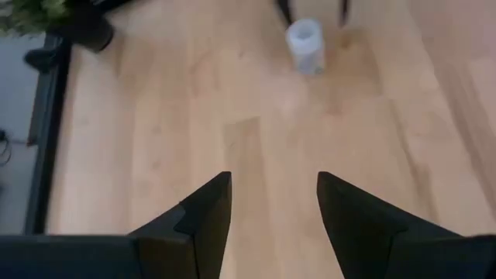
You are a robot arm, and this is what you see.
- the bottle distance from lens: 0.25 m.
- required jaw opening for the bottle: 0.03 m.
